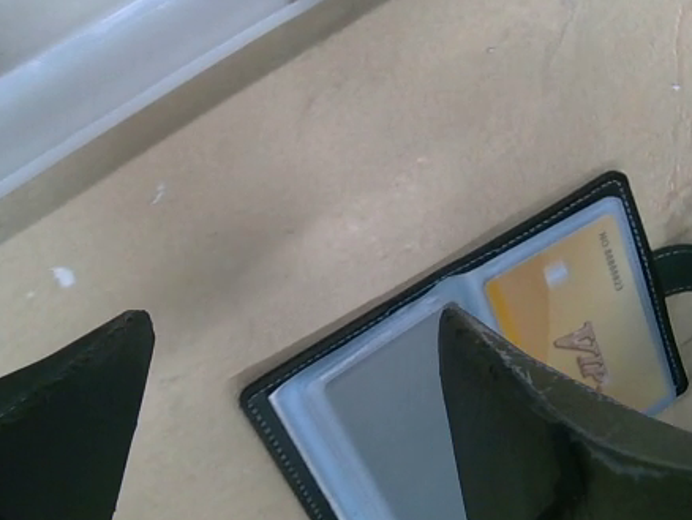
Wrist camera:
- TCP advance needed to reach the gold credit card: 4.4 centimeters
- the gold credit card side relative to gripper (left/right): right
